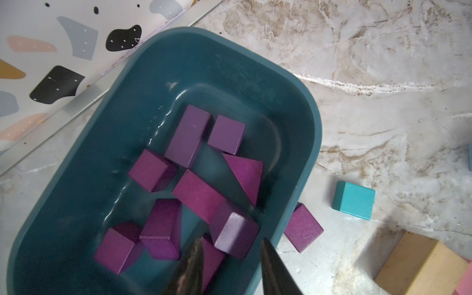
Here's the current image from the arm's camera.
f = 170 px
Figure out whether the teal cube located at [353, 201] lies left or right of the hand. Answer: right
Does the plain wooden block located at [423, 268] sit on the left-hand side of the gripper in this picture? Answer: nope
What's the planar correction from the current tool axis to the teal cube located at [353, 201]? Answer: 116 mm right, then 24 mm down
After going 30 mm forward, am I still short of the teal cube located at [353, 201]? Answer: yep
